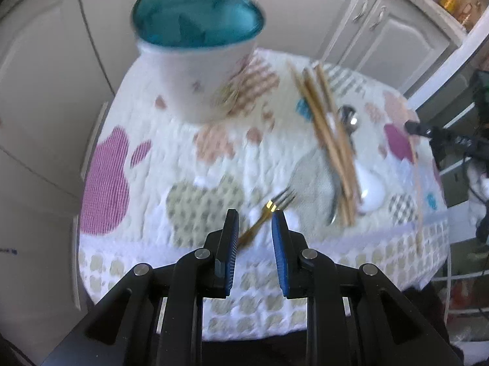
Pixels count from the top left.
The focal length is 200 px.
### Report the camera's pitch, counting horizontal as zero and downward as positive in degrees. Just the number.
69

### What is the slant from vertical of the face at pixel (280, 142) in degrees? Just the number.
90

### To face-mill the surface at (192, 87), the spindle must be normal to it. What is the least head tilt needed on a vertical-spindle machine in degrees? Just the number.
83

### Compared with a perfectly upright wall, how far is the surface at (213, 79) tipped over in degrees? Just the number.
5

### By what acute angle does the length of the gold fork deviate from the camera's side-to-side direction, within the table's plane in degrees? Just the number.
43

